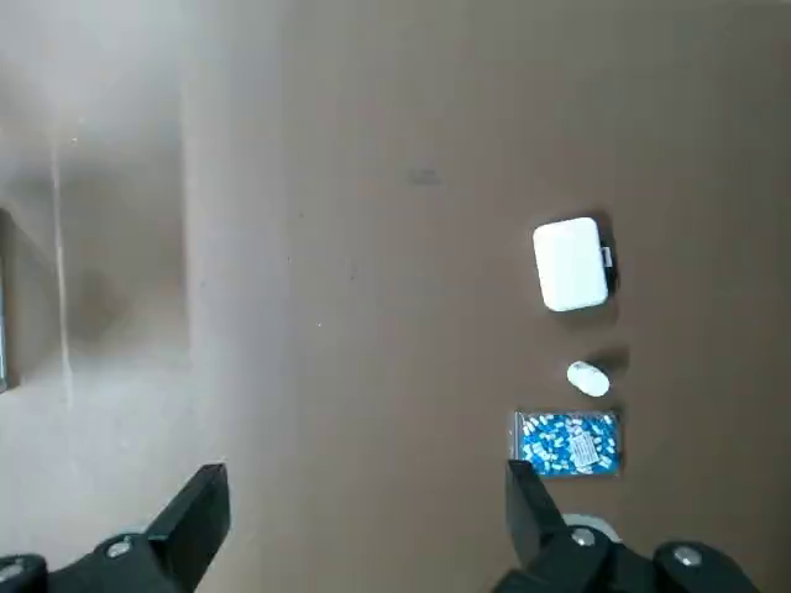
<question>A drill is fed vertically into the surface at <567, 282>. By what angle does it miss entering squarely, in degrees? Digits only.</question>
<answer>3</answer>
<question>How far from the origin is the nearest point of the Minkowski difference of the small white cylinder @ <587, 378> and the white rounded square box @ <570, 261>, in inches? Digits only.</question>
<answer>3</answer>
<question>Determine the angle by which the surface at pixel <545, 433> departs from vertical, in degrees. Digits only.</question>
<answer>86</answer>
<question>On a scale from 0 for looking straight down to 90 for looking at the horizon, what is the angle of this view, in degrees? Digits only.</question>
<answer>4</answer>
